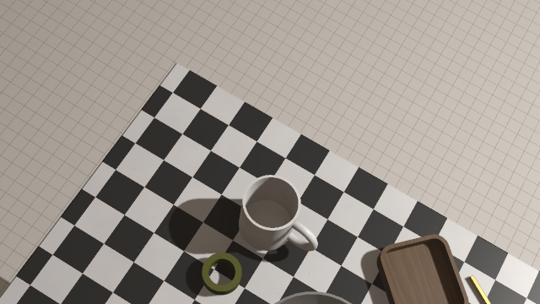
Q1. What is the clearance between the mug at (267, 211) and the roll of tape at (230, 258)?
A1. 2.8cm

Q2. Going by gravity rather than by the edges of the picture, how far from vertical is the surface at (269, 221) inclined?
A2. 90 deg

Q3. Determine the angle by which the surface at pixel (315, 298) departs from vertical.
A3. 19 deg

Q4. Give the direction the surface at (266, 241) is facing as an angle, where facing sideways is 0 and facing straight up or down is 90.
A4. 0 deg

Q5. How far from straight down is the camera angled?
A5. 24 deg

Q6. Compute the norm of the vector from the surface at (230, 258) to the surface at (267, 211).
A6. 8.1cm

